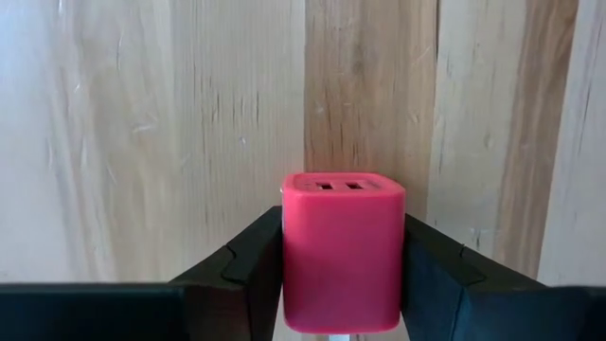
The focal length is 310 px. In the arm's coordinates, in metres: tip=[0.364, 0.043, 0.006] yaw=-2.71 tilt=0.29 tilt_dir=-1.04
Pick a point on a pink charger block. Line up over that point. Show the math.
Pink charger block: pixel (344, 206)
Going straight down, the gripper lands at: (333, 226)
Offset right in the image ≈ 0.001 m
Offset up in the image ≈ 0.013 m
Image right, in the arm's axes = (cos(yaw), sin(yaw)) = (cos(-2.71), sin(-2.71)) = (-0.908, -0.418)
Image up, in the arm's axes = (-sin(yaw), cos(yaw)) = (0.418, -0.908)
Move = offset right * image right + offset up * image up = 0.001 * (-0.908, -0.418) + 0.013 * (0.418, -0.908) = (0.005, -0.012) m
Goal = tip + move = (0.364, 0.043) + (0.005, -0.012) = (0.369, 0.031) m
Length of the move = sqrt(0.005^2 + (-0.012)^2) = 0.013 m
Lined up already (within 0.02 m)? 0.013 < 0.02, so yes
